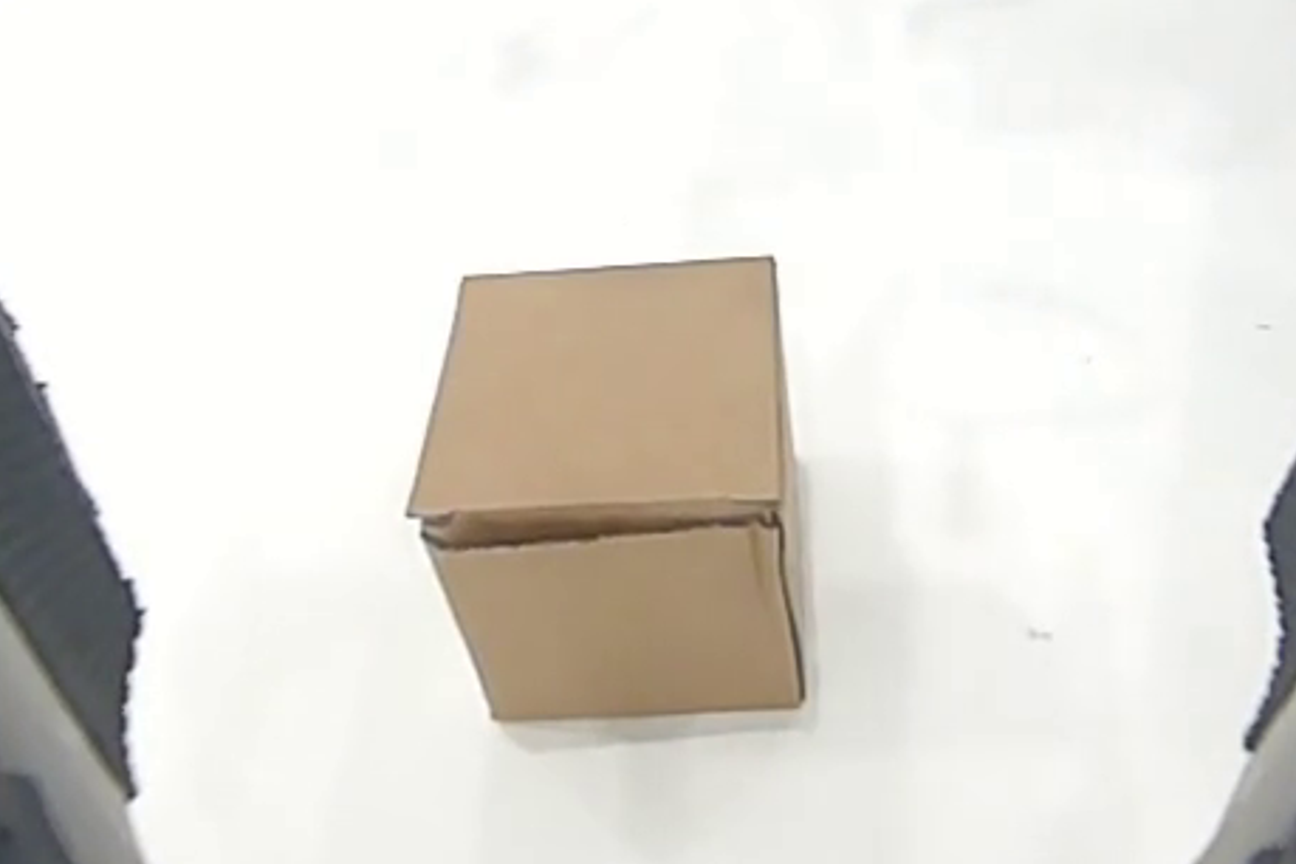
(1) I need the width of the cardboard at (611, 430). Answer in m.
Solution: I'd say 0.082 meters.
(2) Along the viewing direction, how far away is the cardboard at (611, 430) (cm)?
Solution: 30.3 centimeters or so.
